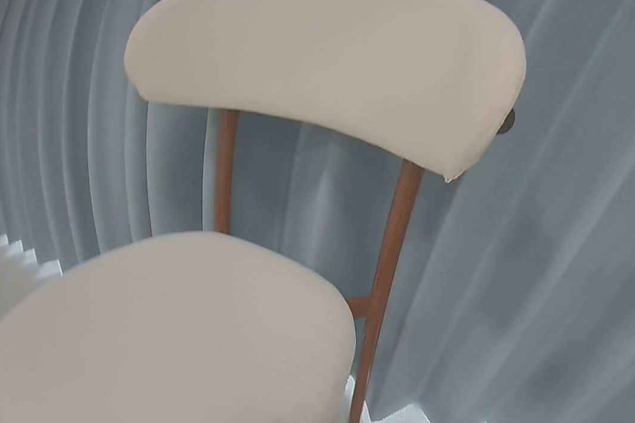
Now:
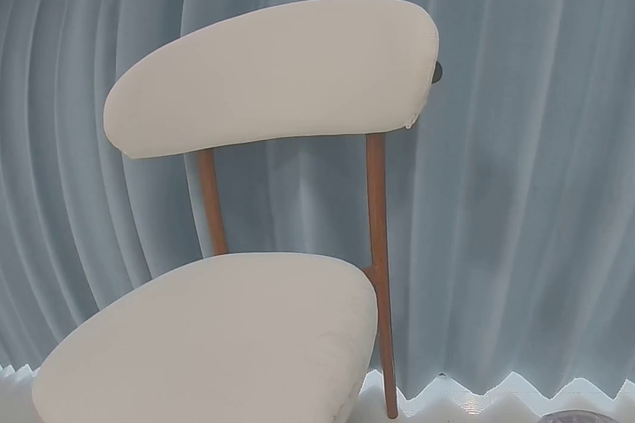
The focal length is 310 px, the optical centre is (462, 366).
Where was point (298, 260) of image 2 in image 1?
[291, 274]
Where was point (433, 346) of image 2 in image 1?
[413, 380]
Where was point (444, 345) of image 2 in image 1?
[424, 382]
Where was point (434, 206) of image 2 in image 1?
[459, 248]
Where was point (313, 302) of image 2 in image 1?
[282, 345]
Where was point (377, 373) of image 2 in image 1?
[349, 388]
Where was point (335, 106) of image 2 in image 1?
[375, 116]
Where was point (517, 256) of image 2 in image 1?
[528, 329]
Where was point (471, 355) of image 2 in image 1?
[449, 401]
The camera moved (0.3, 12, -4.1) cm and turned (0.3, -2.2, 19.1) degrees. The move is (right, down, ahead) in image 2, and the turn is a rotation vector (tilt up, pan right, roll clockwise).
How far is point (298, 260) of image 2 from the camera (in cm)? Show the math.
In image 1: (291, 274)
Lens distortion: too large to triangulate
Depth ≈ 42.4 cm
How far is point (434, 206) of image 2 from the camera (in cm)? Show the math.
In image 1: (459, 248)
Lens distortion: too large to triangulate
Depth ≈ 55.5 cm
